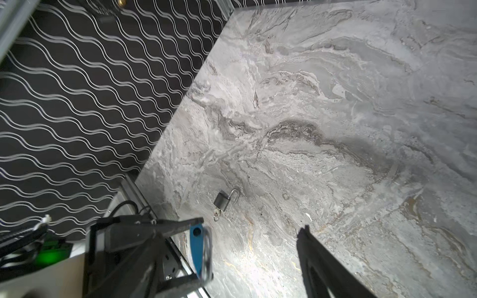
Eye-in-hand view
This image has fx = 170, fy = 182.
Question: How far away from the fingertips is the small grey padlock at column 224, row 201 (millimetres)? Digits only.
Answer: 301

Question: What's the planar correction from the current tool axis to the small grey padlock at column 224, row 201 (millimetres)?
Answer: 11 to the left, then 195 down

